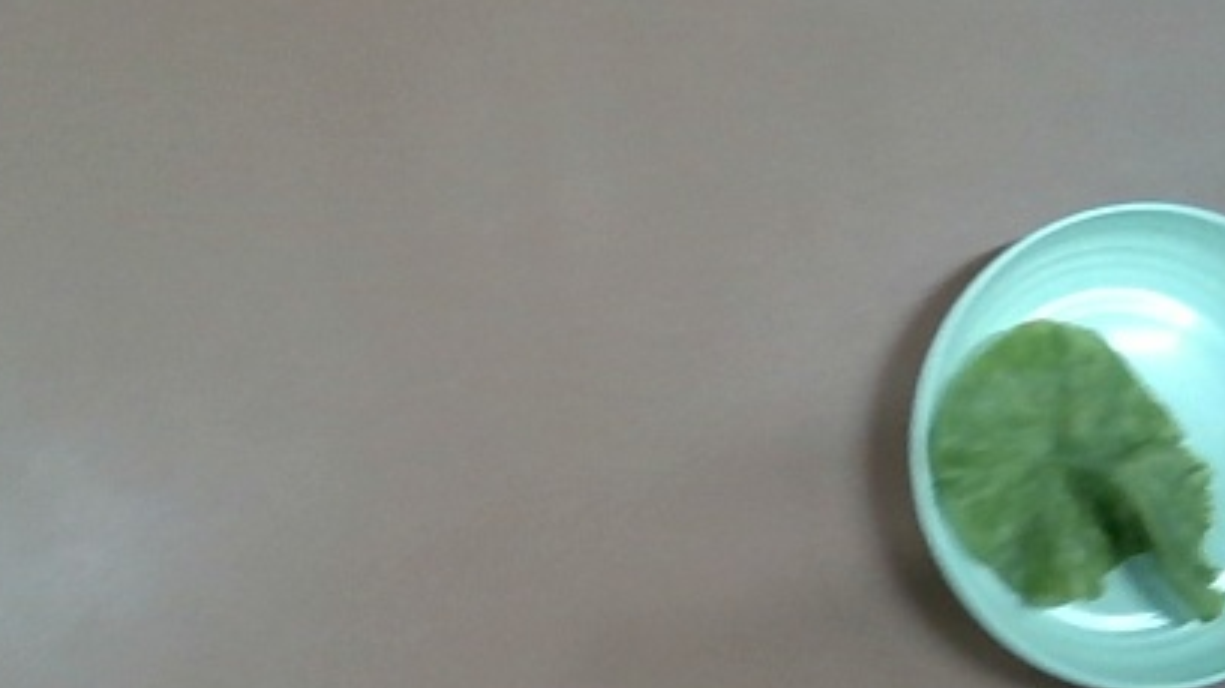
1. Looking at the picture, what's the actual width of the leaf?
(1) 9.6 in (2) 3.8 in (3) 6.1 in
(2)
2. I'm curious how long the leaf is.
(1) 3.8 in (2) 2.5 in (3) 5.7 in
(3)
